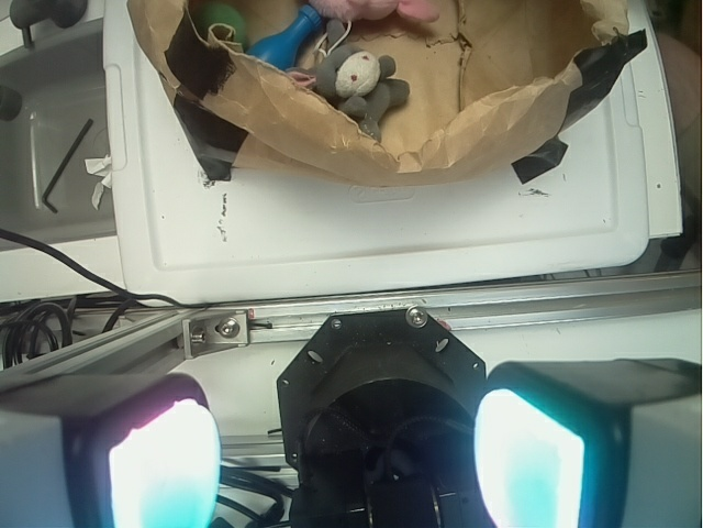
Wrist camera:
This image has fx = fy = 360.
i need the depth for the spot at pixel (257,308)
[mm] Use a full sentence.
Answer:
The picture puts the spot at pixel (257,308) at a depth of 281 mm.
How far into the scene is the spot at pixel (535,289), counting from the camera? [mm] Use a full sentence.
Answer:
From the look of it, the spot at pixel (535,289) is 270 mm from the camera.
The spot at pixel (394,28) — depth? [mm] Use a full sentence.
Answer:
The scene depth at the spot at pixel (394,28) is 268 mm.
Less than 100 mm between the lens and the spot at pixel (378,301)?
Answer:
nope
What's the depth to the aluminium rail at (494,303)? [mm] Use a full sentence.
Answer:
The aluminium rail at (494,303) appears at a camera distance of 274 mm.
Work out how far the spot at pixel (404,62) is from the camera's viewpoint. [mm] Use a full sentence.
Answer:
The distance between the lens and the spot at pixel (404,62) is 268 mm.
